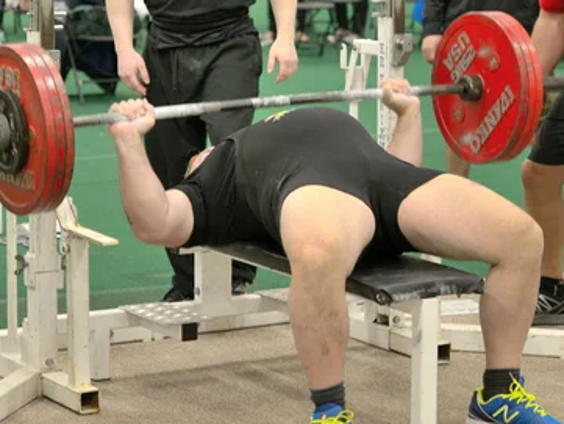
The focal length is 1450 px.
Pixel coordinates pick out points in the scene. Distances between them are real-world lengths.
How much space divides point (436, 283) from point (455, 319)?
1220mm

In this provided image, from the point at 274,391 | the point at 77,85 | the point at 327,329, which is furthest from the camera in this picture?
the point at 77,85

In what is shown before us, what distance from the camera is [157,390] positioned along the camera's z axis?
385 centimetres

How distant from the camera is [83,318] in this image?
368 centimetres

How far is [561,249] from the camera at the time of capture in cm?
437

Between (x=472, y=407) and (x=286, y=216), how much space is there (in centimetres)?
67

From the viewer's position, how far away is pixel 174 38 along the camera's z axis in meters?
4.27

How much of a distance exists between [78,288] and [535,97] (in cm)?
126

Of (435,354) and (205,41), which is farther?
(205,41)

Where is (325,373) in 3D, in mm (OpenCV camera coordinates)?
(98, 362, 3256)

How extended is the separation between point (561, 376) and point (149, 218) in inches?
50.3

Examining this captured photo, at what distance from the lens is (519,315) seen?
3400 mm

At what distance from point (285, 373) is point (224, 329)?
47 cm

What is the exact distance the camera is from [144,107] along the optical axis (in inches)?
131

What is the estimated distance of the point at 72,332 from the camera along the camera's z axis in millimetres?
3673

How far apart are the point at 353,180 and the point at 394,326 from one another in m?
0.98

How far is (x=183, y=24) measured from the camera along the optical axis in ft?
14.0

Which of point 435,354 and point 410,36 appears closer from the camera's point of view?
point 435,354

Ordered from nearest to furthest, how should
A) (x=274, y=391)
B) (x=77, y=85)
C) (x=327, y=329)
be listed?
(x=327, y=329), (x=274, y=391), (x=77, y=85)

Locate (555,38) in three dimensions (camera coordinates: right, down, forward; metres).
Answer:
(0.81, -0.51, 4.27)

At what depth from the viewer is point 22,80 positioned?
316cm

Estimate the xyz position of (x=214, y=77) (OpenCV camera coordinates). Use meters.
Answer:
(-0.20, -0.39, 4.21)

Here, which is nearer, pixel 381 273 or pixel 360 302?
pixel 381 273
